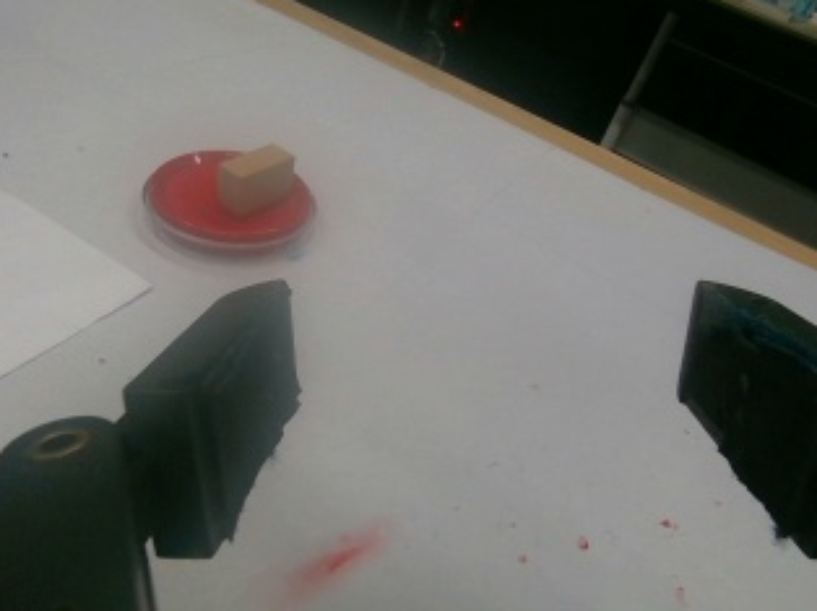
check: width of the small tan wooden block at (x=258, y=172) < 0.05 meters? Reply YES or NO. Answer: YES
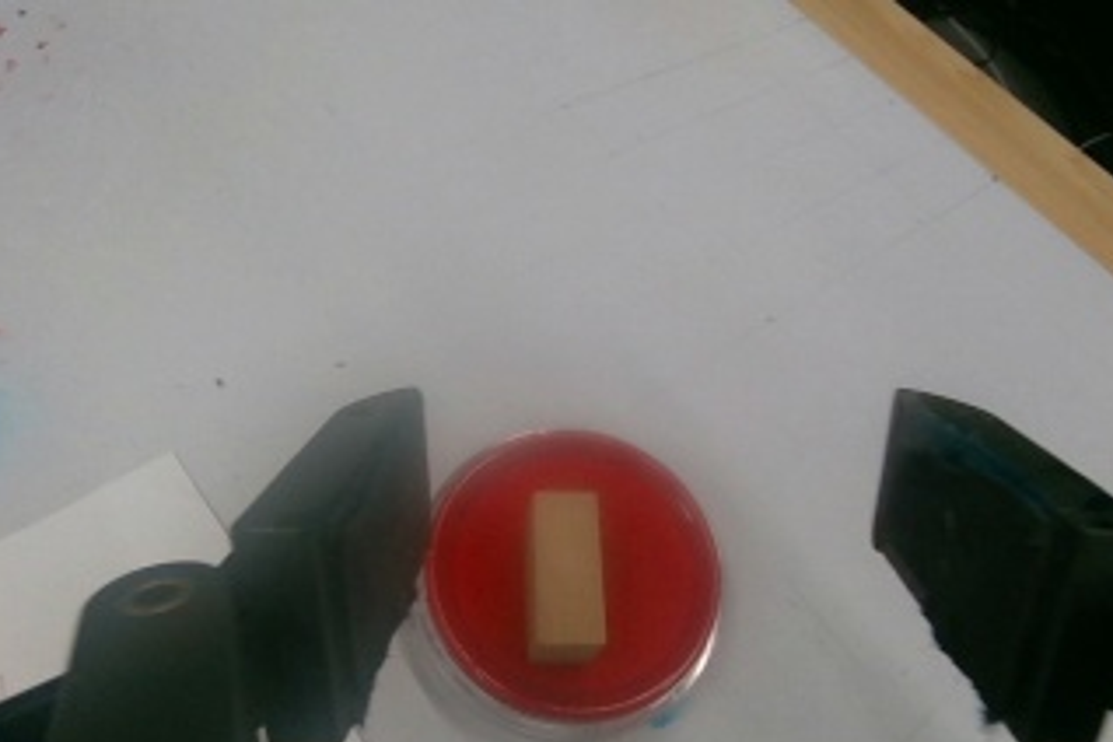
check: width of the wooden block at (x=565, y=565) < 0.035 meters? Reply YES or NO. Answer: YES
